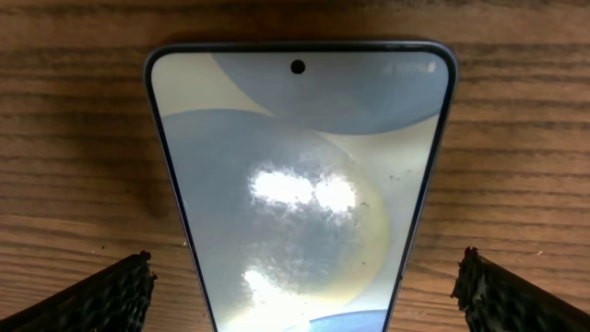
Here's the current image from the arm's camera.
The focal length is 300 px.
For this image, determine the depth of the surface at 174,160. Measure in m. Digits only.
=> 0.08
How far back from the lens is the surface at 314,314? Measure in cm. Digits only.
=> 12
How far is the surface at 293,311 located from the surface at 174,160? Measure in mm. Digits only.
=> 78
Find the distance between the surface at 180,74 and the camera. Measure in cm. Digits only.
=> 7
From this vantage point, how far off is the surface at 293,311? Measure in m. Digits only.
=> 0.12
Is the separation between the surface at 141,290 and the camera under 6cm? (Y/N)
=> N
